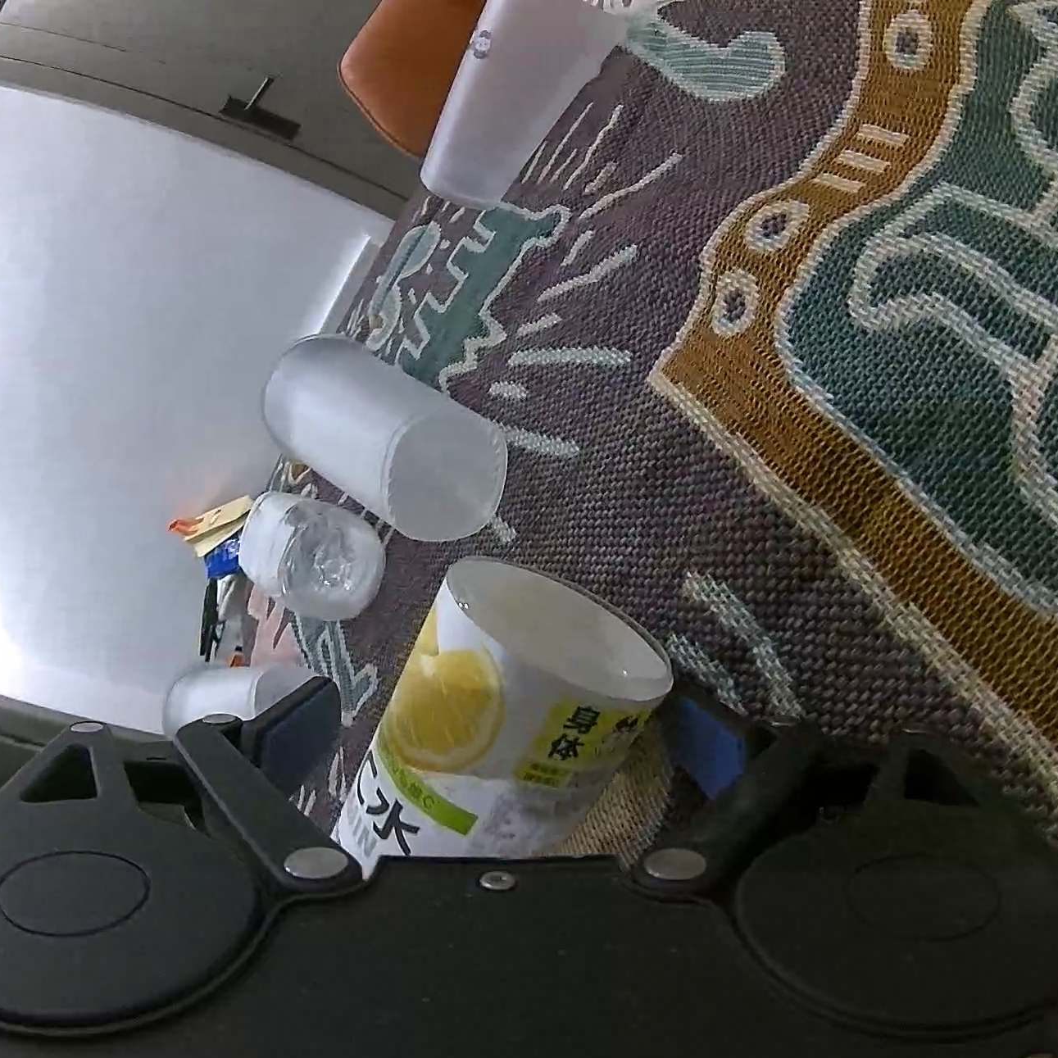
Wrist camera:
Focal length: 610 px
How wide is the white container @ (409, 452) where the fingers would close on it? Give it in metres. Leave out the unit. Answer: 0.055
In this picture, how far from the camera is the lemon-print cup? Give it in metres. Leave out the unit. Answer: 0.111
